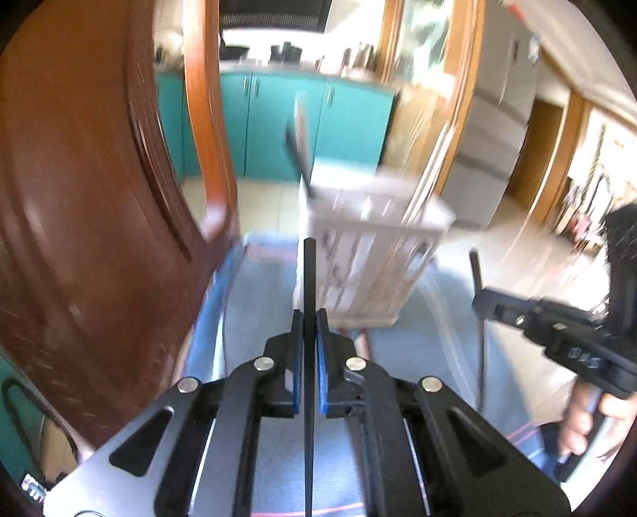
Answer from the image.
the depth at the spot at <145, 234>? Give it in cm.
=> Around 13.0 centimetres.
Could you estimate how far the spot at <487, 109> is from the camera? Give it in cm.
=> That's 99.1 centimetres.
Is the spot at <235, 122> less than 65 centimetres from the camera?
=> no
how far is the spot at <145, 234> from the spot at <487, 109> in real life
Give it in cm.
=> Estimated: 172.7 centimetres.
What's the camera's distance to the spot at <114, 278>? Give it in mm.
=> I'd estimate 100 millimetres.
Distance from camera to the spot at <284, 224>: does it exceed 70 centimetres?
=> yes
